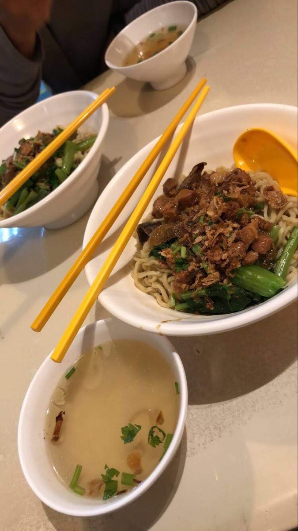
From the yellow plastic spoon at (x=268, y=157) to the white ceramic bowl at (x=39, y=406) it is 10.1 inches.
The depth at the spot at pixel (x=197, y=366) is 13.2 inches.
Comparing how far the yellow plastic spoon and the white ceramic bowl at (x=39, y=406) are from the camera, the nearer is the white ceramic bowl.
The depth of the yellow chopstick at (x=123, y=237) is 12.8 inches.
